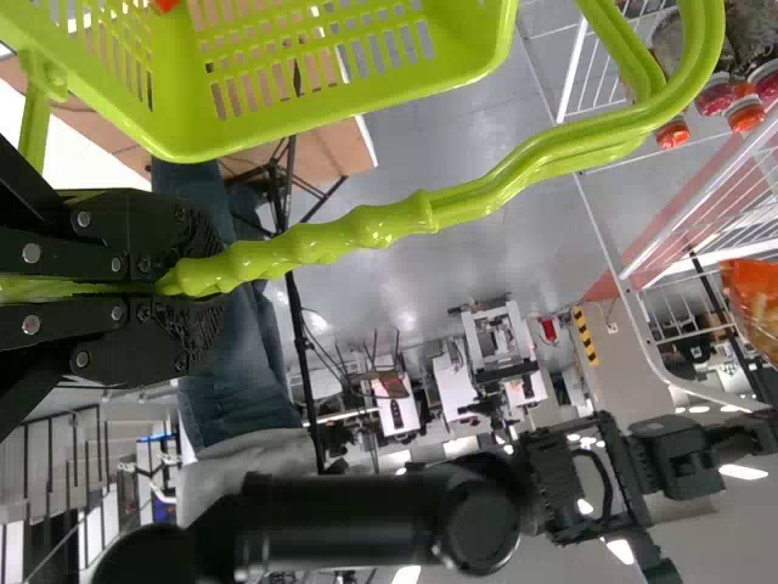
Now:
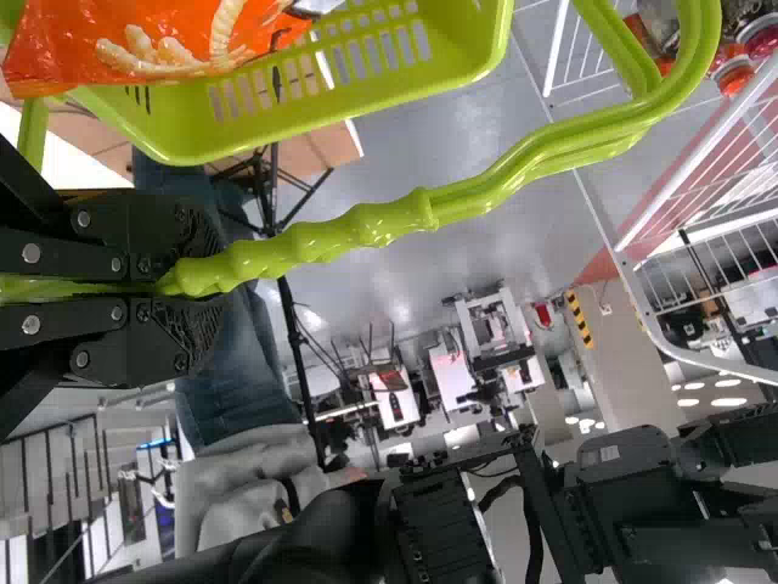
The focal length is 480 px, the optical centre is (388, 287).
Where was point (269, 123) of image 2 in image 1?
moved
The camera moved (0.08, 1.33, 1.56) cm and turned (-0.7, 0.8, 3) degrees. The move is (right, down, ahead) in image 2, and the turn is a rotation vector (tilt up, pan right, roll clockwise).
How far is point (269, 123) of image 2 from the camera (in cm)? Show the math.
Same point in image 1: it moved, so can't triangulate
Depth by eye ≈ 38.1 cm
